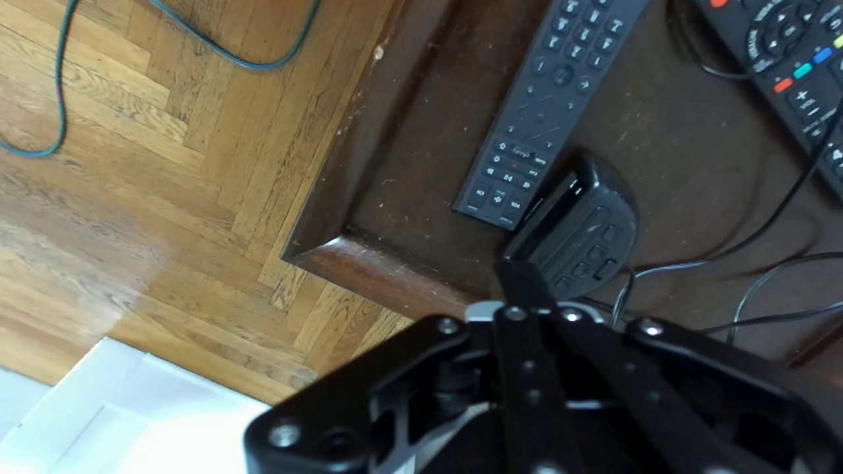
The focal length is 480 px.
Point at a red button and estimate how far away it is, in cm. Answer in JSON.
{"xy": [780, 87], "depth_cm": 26.3}
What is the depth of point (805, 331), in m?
0.378
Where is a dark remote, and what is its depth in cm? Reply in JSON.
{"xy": [583, 28], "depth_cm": 25.6}
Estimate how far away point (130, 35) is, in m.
0.957
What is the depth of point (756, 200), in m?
0.326
